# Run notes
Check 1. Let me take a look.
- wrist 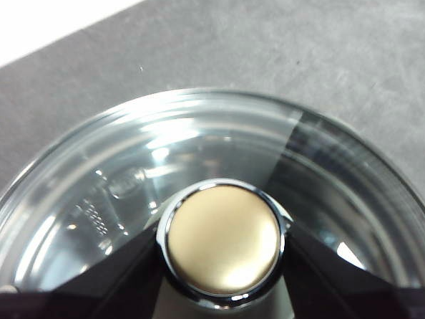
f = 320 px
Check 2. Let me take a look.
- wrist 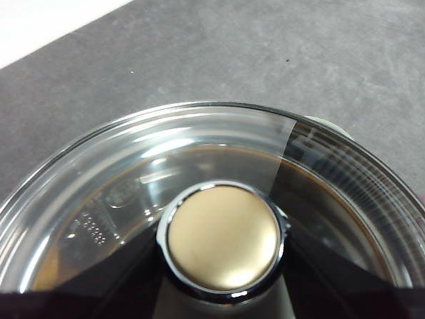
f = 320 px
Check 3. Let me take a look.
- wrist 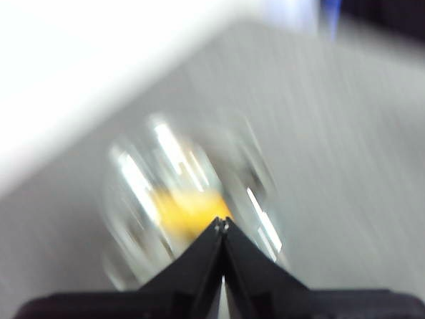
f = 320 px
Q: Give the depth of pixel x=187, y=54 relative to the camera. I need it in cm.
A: Around 98.7 cm
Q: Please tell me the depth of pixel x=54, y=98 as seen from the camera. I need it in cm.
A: Around 73.4 cm
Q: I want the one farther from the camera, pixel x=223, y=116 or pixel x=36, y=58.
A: Pixel x=223, y=116
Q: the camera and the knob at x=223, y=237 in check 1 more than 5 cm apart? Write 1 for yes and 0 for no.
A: 1
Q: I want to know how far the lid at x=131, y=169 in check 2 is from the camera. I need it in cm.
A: Around 19.6 cm
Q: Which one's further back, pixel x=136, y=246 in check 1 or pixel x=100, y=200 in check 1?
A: Pixel x=100, y=200 in check 1
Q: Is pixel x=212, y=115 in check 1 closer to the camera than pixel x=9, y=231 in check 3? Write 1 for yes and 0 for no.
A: 1
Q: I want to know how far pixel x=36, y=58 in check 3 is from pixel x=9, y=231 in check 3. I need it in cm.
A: Around 34.5 cm
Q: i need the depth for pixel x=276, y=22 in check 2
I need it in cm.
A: Around 54.5 cm
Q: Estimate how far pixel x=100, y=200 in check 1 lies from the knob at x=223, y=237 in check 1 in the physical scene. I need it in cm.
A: Around 12.3 cm
